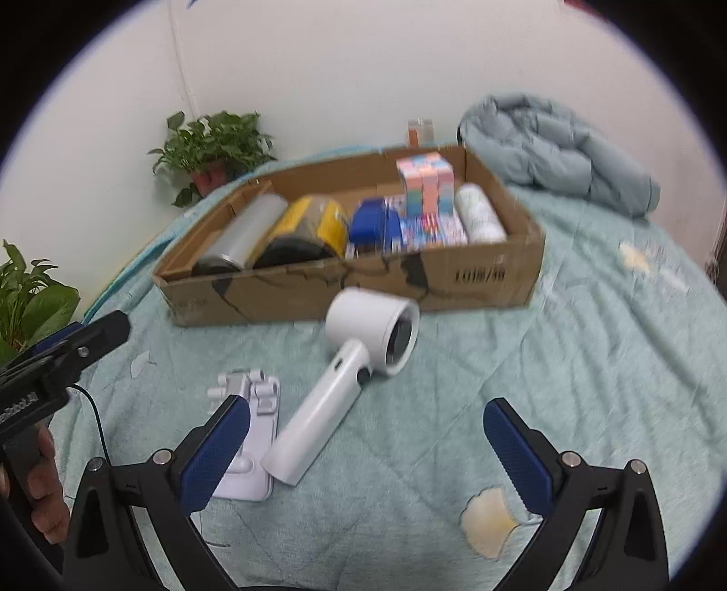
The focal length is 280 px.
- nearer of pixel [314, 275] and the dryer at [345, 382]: The dryer at [345, 382].
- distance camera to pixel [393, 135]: 85 centimetres.
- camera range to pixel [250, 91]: 74 centimetres.
